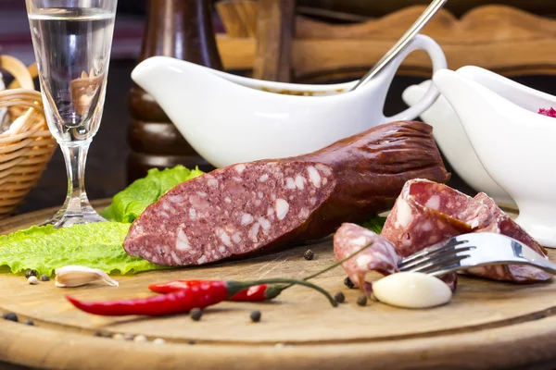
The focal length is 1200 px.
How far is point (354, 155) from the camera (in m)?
0.517
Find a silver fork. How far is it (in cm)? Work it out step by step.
Position in the image: (474, 254)
Edge pixels: (398, 264), (554, 264)
Size in pixels = 554 - 398 = 156 px
Real size ≈ 5.8 cm
Distance = focal length * real size / size in pixels = 1200 * 5.8 / 156 = 44.6 cm
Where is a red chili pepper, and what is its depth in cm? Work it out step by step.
Position in the image: (183, 299)
Edge pixels: (75, 306), (322, 288)
Size in pixels = sqrt((322 - 75)^2 + (306 - 288)^2) = 248 px
Real size ≈ 8.8 cm
Distance = focal length * real size / size in pixels = 1200 * 8.8 / 248 = 42.6 cm
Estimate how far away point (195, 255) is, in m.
0.488
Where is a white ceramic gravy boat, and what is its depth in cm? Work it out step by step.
Position in the image: (265, 113)
Edge pixels: (165, 110), (435, 99)
Size in pixels = sqrt((435 - 165)^2 + (110 - 99)^2) = 270 px
Real size ≈ 13.1 cm
Distance = focal length * real size / size in pixels = 1200 * 13.1 / 270 = 58.2 cm
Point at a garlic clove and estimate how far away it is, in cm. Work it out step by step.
Position in the image: (81, 277)
Edge pixels: (56, 276), (117, 281)
Size in pixels = sqrt((117 - 56)^2 + (281 - 276)^2) = 61 px
Real size ≈ 2.3 cm
Distance = focal length * real size / size in pixels = 1200 * 2.3 / 61 = 45.2 cm
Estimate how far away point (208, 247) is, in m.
0.489
